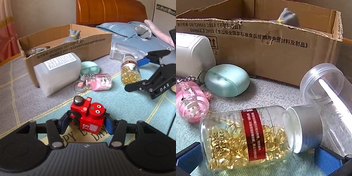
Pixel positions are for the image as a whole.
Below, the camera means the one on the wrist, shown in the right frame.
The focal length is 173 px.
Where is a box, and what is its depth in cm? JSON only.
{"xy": [265, 48], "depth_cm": 19.8}
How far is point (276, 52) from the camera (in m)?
0.195
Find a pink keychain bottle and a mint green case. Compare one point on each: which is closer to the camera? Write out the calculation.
Pink keychain bottle: pixel (191, 103), depth: about 16.1 cm
Mint green case: pixel (226, 80), depth: about 19.9 cm
Comparison: 16.1 < 19.9
Answer: pink keychain bottle
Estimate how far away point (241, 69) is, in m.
0.214
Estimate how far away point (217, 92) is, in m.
0.201
